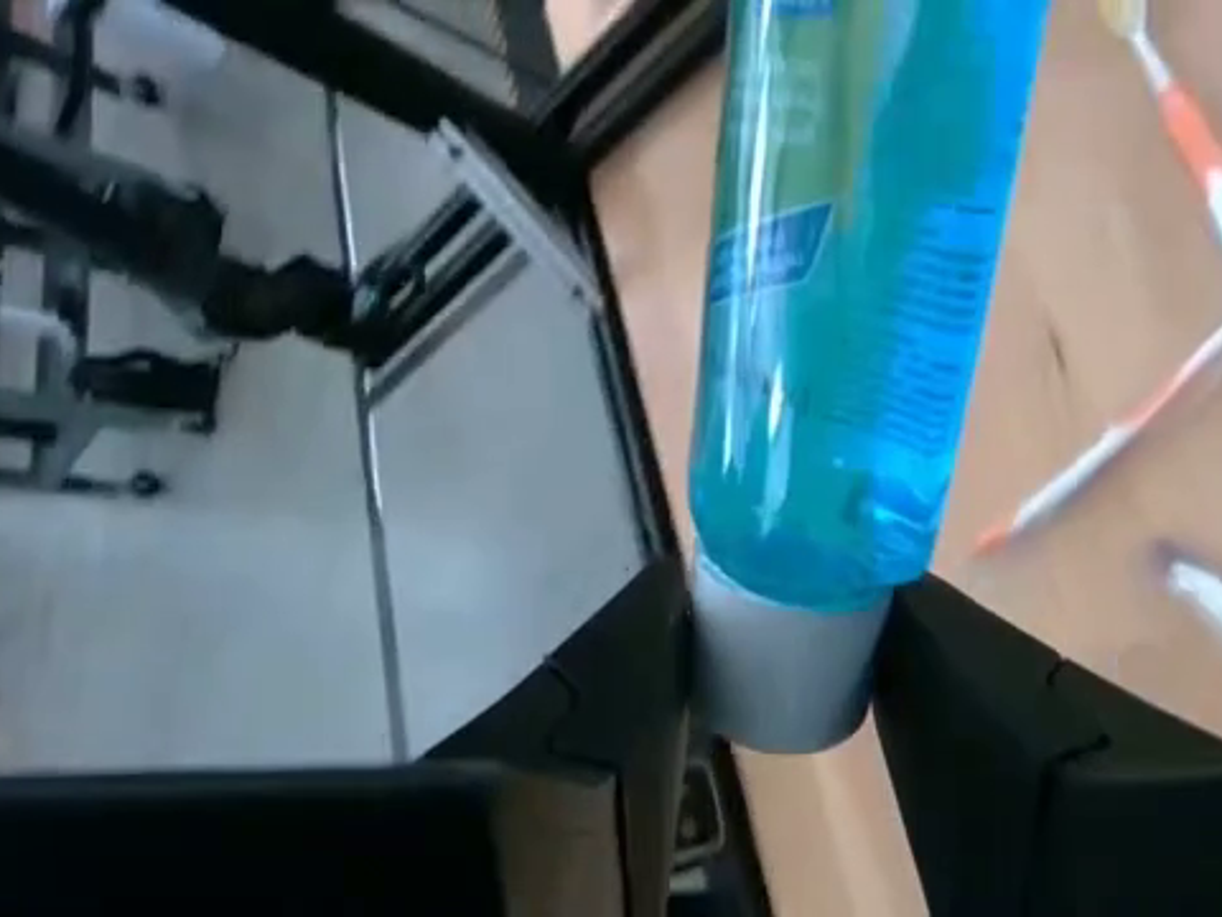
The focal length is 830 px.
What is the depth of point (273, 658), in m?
2.600
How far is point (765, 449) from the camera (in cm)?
8.2
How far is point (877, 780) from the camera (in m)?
0.381
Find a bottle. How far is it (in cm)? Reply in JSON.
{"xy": [877, 85], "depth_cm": 7.2}
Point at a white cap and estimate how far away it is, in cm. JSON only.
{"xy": [780, 653], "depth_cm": 8.6}
